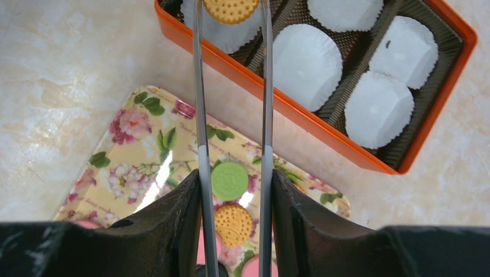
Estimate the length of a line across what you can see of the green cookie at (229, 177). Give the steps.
Real size ~ 4.4 cm
Opposite edges: (229, 161), (229, 200)
Size in pixels = 200 - 161 = 39 px
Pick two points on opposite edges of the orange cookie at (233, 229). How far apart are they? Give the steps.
Real size ~ 4.7 cm
Opposite edges: (233, 205), (233, 246)
Size in pixels = 246 - 205 = 41 px
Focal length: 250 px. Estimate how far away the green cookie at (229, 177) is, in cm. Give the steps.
Depth = focal length * real size / size in pixels = 250 * 4.4 / 39 = 28.2 cm
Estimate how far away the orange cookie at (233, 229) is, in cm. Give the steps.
Depth = focal length * real size / size in pixels = 250 * 4.7 / 41 = 28.7 cm
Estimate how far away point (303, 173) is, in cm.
30.2
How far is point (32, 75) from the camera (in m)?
0.248
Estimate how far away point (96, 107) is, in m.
0.262
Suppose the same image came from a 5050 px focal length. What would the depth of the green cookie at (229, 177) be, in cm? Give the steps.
Depth = focal length * real size / size in pixels = 5050 * 4.4 / 39 = 569.7 cm
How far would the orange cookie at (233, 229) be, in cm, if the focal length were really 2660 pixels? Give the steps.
Depth = focal length * real size / size in pixels = 2660 * 4.7 / 41 = 304.9 cm
